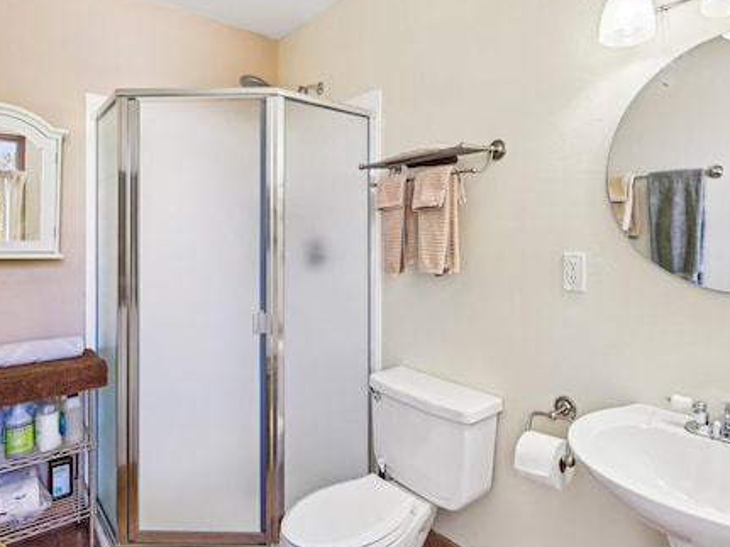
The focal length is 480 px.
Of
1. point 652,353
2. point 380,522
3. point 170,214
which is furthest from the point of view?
point 170,214

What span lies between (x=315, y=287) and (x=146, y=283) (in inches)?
25.0

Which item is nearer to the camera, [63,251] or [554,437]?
[554,437]

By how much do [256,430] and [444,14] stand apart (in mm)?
1774

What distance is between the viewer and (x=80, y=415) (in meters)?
2.20

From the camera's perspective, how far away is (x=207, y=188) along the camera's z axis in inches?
76.0

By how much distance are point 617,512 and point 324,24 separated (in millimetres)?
2418

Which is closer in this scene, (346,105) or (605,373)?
(605,373)

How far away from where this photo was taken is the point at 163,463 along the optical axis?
200 centimetres

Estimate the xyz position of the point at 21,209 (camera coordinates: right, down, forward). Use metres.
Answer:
(-1.39, -0.27, 2.12)

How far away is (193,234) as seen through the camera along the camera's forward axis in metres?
1.94

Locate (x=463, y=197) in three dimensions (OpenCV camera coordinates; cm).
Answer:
(36, -27, 167)

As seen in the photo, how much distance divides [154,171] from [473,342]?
137 cm

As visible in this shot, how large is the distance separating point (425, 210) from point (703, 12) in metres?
0.98

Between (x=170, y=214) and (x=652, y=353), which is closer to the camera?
(x=652, y=353)

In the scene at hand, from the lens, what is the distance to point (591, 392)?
139 centimetres

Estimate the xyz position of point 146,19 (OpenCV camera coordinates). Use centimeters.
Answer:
(-104, -123, 240)

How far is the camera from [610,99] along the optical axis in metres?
1.29

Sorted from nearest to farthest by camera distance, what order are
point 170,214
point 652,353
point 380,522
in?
1. point 652,353
2. point 380,522
3. point 170,214

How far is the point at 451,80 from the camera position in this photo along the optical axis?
1761 millimetres

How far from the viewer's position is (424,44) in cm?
187

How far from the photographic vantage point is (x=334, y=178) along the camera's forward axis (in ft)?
6.68

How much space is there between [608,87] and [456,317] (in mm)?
932
